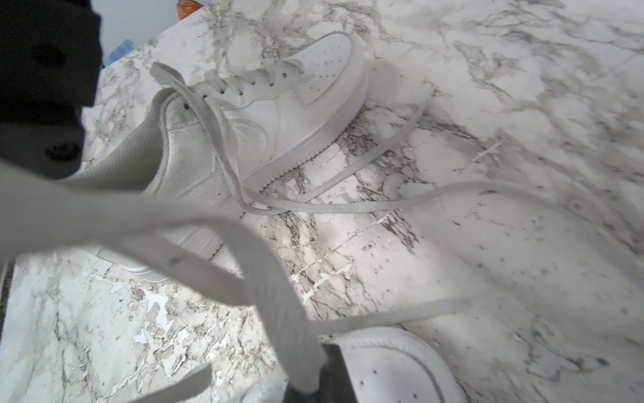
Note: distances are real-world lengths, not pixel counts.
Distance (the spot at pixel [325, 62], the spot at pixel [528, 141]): 171 millimeters
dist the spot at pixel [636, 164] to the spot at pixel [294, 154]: 243 millimeters
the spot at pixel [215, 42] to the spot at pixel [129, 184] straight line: 309 millimeters
